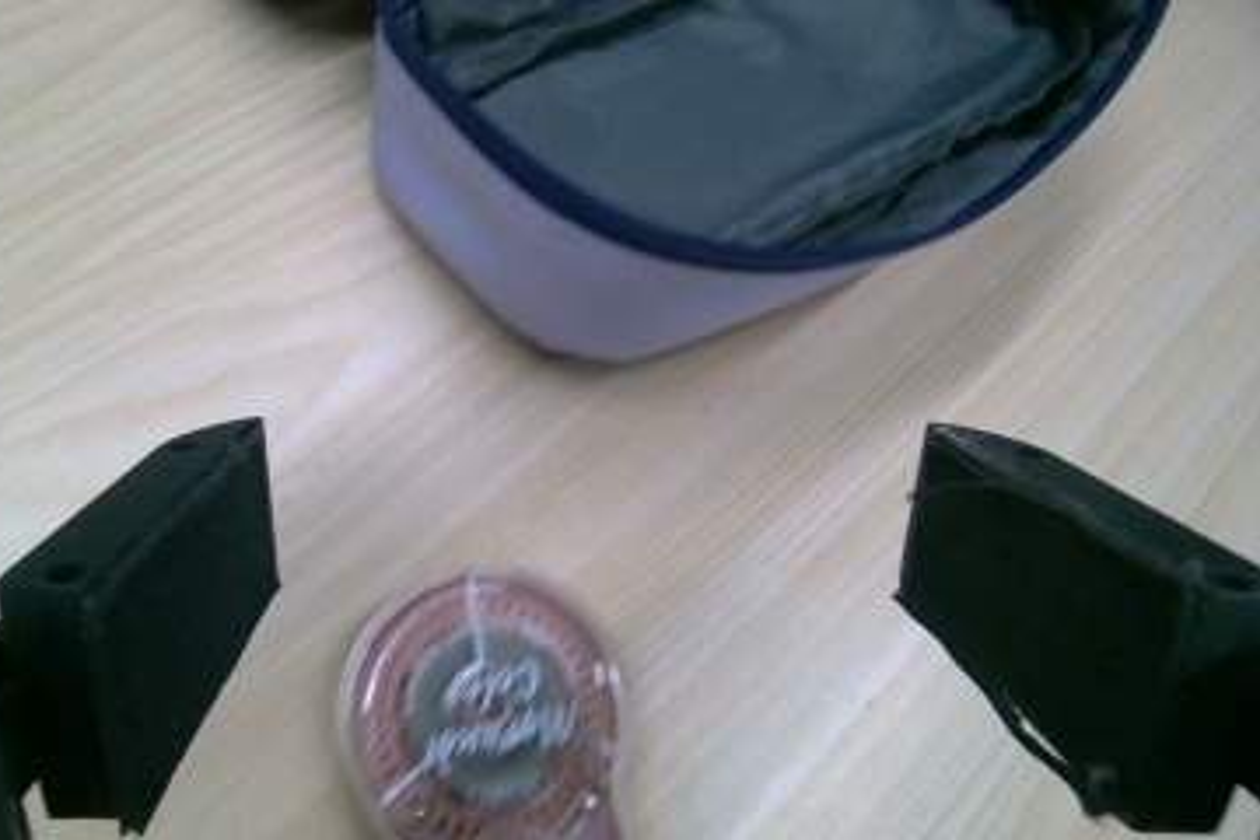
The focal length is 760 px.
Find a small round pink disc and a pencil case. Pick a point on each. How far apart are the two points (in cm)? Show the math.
Small round pink disc: at (477, 708), depth ≈ 12.9 cm
Pencil case: at (663, 162), depth ≈ 20.5 cm
Gap in the image plane ≈ 12.7 cm
Depth gap = 20.5 - 12.9 = 7.6 cm
Straight-line distance = sqrt(gap in the image plane^2 + depth gap^2) = sqrt(12.7^2 + 7.6^2) = 14.8 cm
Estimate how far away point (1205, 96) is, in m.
0.264
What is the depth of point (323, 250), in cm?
18.8
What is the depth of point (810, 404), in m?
0.185
